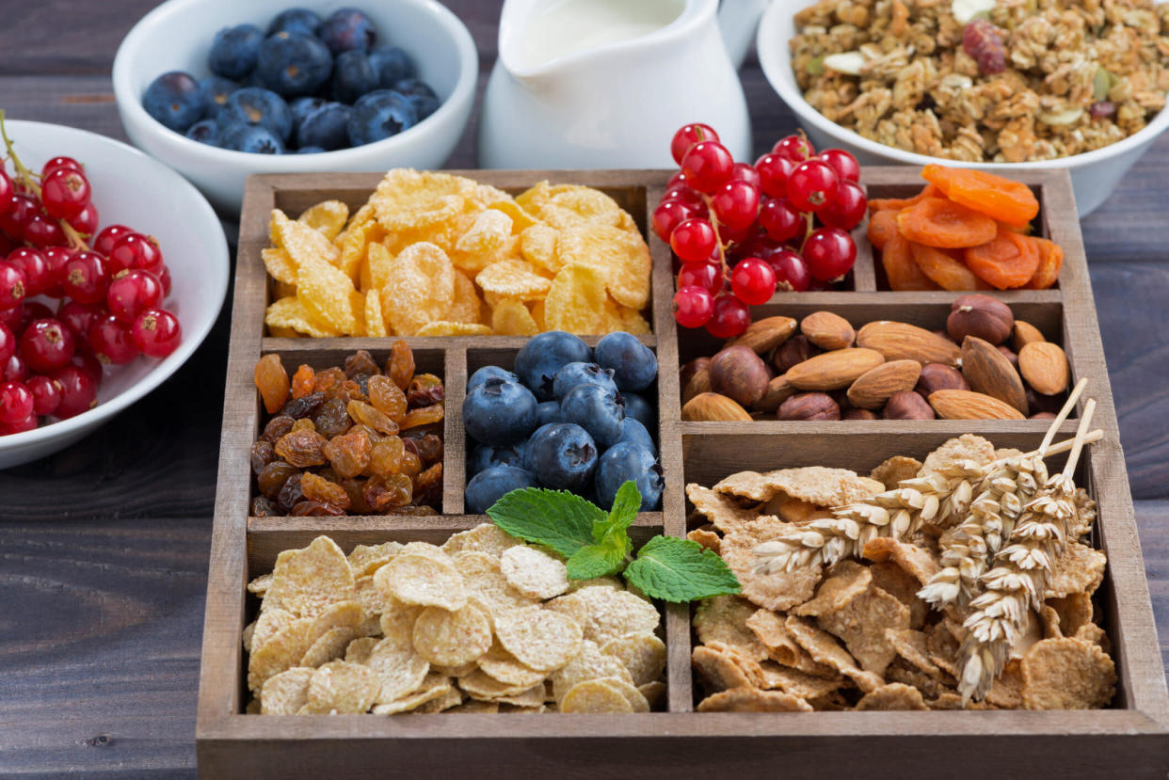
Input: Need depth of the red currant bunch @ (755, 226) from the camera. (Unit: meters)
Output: 0.495 m.
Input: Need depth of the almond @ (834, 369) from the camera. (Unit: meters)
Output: 0.467 m.
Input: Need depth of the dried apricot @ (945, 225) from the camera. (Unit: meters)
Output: 0.484 m.
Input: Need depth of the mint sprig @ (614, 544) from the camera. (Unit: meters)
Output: 0.427 m.
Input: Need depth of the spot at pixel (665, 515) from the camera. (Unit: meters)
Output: 0.437 m.
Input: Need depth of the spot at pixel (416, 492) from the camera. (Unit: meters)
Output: 0.449 m.
